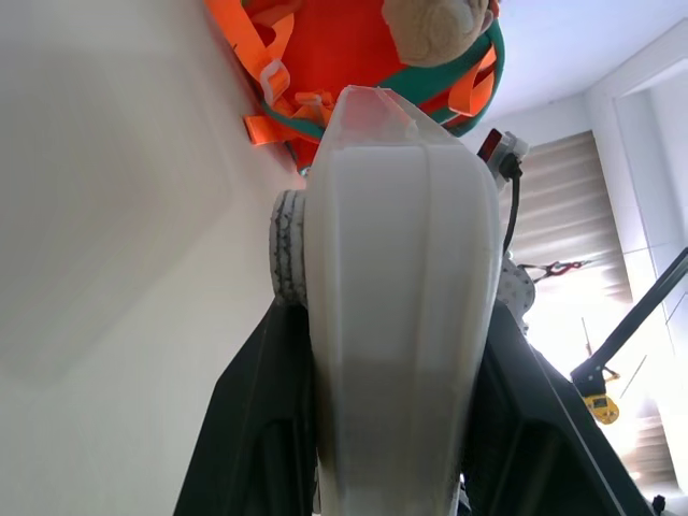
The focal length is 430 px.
depth at the surface at (400, 398) = 61 mm
distance between the surface at (400, 398) and the surface at (297, 94) = 417 mm
the surface at (482, 445) to the surface at (500, 67) dist = 419 mm
line length the surface at (230, 95) to the surface at (315, 443) = 363 mm
nearer of the surface at (297, 94) and the surface at (315, 443) = the surface at (315, 443)
depth margin the surface at (500, 67) over the surface at (355, 477) = 332 mm
depth order the surface at (230, 95) vs the surface at (482, 445) - farther = the surface at (230, 95)
